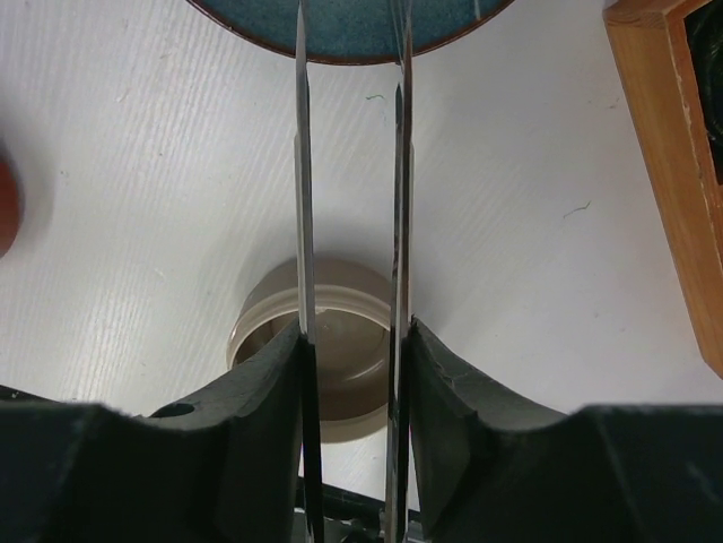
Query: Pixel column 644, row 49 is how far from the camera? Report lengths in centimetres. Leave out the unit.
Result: 18.9
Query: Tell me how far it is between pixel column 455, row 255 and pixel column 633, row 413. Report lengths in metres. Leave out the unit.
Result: 0.245
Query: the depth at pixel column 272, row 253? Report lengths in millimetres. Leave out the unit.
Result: 272
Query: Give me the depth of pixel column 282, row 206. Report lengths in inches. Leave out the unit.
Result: 10.1
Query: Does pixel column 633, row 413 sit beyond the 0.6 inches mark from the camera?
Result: Yes.
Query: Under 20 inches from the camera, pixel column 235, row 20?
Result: Yes.
